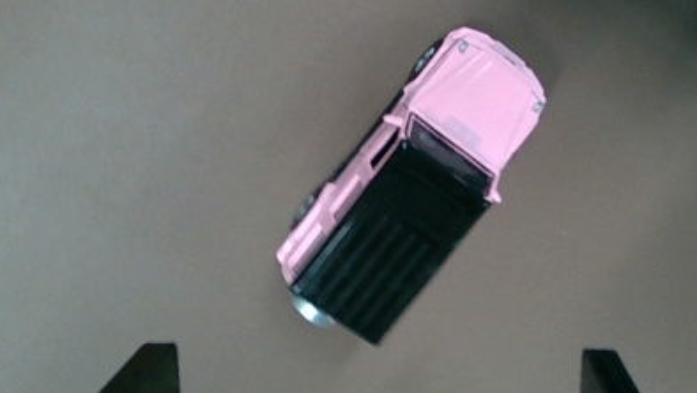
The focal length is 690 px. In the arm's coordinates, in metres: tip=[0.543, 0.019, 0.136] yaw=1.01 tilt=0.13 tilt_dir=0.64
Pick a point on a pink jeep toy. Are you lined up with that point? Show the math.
Pink jeep toy: pixel (377, 229)
Going straight down, the gripper lands at: (369, 231)
Error right in the picture ≈ 0.003 m
Error up in the picture ≈ 0.001 m
Picture right, in the arm's axes = (cos(yaw), sin(yaw)) = (cos(1.01), sin(1.01)) = (0.532, 0.847)
Picture up, in the arm's axes = (-sin(yaw), cos(yaw)) = (-0.847, 0.532)
Move = error right · picture right + error up · picture up = 0.003 · (0.532, 0.847) + 0.001 · (-0.847, 0.532) = (0.001, 0.003) m
New position = tip + move = (0.543, 0.019) + (0.001, 0.003) = (0.544, 0.022) m
Distance to move = √(0.001² + 0.003²) = 0.003 m
Lined up (within 0.02 m)? 0.003 < 0.02, so yes
